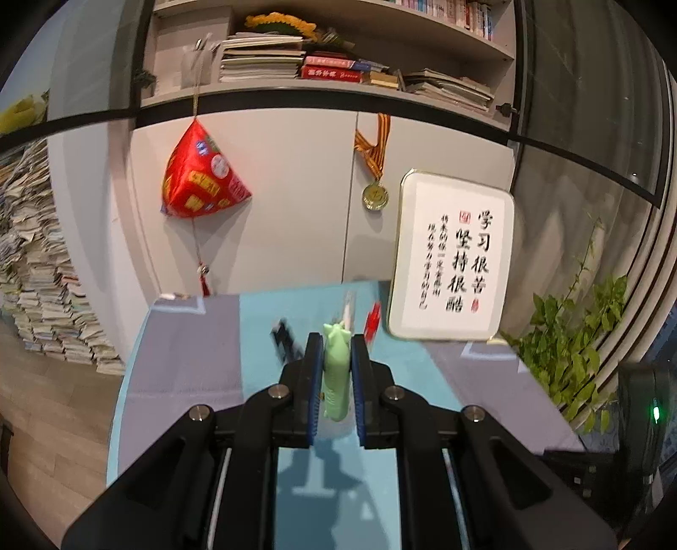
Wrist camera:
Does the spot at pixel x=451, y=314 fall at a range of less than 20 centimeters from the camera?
No.
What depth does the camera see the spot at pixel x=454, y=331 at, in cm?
Around 36.0 centimeters.
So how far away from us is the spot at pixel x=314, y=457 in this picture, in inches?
Around 8.4 inches.
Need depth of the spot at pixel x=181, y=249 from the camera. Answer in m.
Around 0.551 meters.
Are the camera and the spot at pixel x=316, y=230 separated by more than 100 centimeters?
No.
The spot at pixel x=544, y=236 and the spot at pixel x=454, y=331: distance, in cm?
Around 57.7 centimeters.
